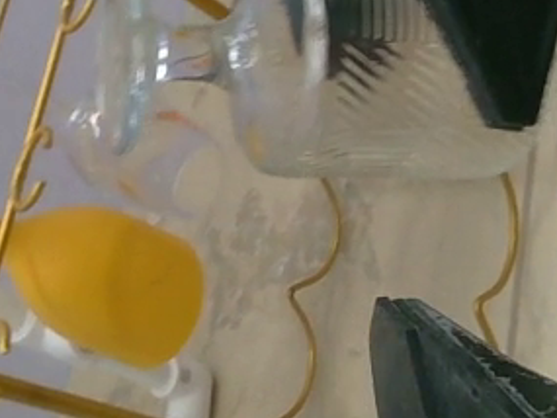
### Checking: how far is pixel (266, 43) from my camera right now?
It's roughly 8.1in from the lens.

### What's the distance from my viewpoint to pixel (128, 237)?
Pixel (128, 237) sits about 17.8in away.

### am i right that pixel (409, 256) is further from camera than pixel (174, 311)
yes

